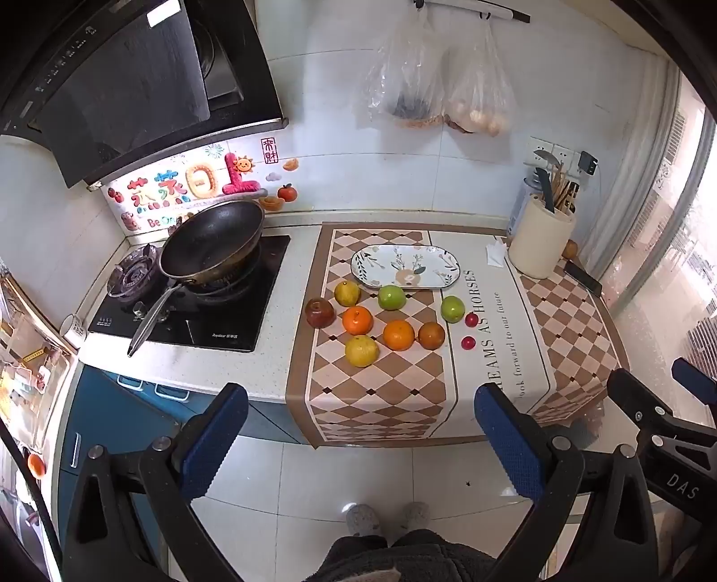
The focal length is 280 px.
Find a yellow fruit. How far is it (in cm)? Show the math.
Location: (362, 350)
Endpoints: (345, 351), (378, 351)
Size in pixels = 378 - 345 = 33 px
Real size ≈ 6.2 cm
Distance = focal length × real size / size in pixels = 280 × 6.2 / 33 = 52.6 cm
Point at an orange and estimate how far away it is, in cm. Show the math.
Location: (357, 318)
Endpoints: (342, 323), (372, 317)
Size in pixels = √((372 - 342)² + (323 - 317)²) = 31 px
Real size ≈ 6.3 cm
Distance = focal length × real size / size in pixels = 280 × 6.3 / 31 = 56.9 cm
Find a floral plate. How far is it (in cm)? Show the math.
Location: (404, 265)
Endpoints: (350, 264), (459, 268)
Size in pixels = √((459 - 350)² + (268 - 264)²) = 109 px
Real size ≈ 28.0 cm
Distance = focal length × real size / size in pixels = 280 × 28.0 / 109 = 71.9 cm
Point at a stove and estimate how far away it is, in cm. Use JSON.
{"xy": [222, 314], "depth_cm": 62.5}
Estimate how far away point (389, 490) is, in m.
0.981
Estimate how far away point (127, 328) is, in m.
0.605
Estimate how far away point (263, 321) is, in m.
0.614
